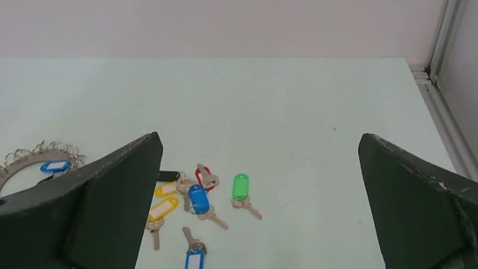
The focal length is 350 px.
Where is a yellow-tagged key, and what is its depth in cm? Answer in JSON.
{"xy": [161, 209], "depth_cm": 47.8}
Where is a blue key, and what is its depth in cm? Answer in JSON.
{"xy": [198, 196], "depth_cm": 48.7}
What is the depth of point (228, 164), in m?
0.542
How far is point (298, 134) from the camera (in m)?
0.586
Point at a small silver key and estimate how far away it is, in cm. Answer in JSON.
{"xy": [153, 227], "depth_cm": 45.9}
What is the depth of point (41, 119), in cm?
65.0
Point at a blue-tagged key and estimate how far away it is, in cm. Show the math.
Location: (56, 165)
Opposite edges: (40, 168), (71, 164)
Span in pixels = √((71 − 40)² + (168 − 164)²) = 31 px
True span ≈ 4.8 cm
Distance = focal length × true span / span in pixels = 350 × 4.8 / 31 = 54.2 cm
